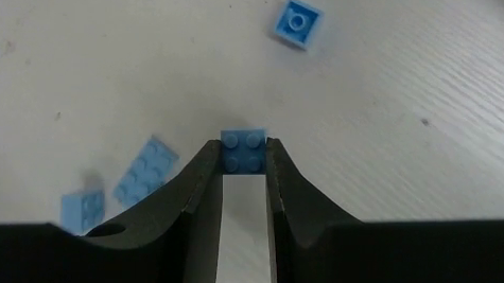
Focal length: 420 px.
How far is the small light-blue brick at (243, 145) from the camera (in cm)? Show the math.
True size ~ 1.5 cm
Edge pixels: (243, 129), (243, 174)
Apparent size = 174 - 129 = 45 px
Depth = focal length * true size / apparent size = 420 * 1.5 / 45 = 14.0 cm
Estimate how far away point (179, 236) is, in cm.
6.9
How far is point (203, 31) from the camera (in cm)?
18.3
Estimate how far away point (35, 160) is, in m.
0.197
